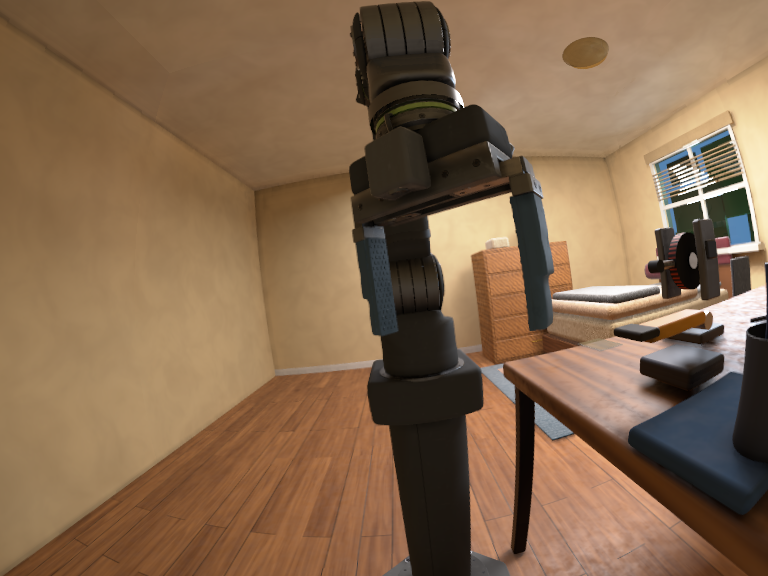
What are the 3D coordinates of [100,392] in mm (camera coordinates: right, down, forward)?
(-1709, 630, 1301)

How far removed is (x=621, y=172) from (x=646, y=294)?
3.004 metres

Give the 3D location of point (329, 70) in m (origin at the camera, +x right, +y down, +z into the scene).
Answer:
(-0.410, -1.635, 1.979)

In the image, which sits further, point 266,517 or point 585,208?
point 585,208

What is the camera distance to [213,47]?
141.9 centimetres

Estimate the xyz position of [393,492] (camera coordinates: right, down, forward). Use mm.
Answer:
(48, 1025, 1367)

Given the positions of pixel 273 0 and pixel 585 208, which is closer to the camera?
pixel 273 0

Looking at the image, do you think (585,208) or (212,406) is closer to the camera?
(212,406)

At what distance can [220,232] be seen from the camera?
319.4cm

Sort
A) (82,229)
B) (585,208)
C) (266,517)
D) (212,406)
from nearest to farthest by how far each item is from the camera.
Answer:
(266,517) → (82,229) → (212,406) → (585,208)

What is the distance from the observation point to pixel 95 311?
1380 mm

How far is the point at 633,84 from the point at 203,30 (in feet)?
12.067

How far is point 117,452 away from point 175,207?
2052 mm

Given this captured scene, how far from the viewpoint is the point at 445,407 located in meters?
0.544

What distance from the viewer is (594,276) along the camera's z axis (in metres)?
4.117

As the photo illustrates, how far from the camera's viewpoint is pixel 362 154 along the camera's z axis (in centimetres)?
368.2

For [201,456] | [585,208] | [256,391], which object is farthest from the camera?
[585,208]

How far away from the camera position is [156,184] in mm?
2072

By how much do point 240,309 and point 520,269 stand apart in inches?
128.69

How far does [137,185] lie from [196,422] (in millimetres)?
2002

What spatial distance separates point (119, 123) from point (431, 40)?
261.9 centimetres

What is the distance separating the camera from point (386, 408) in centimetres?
55.4

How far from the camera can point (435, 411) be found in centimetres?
54.3
